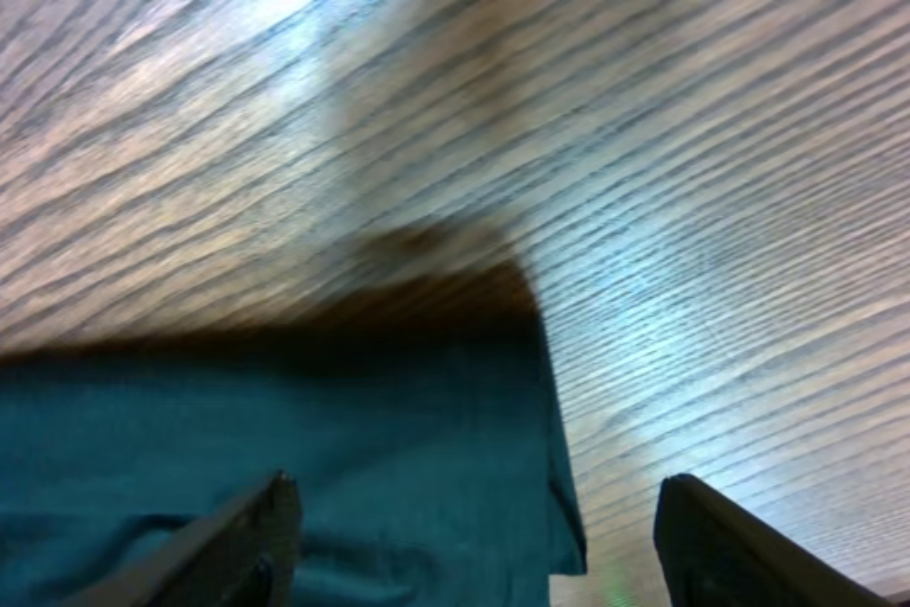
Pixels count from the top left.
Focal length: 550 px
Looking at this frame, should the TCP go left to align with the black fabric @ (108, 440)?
yes
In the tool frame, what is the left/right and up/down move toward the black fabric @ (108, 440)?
12.3 centimetres left; 4.6 centimetres down
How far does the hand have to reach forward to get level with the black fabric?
7.3 centimetres
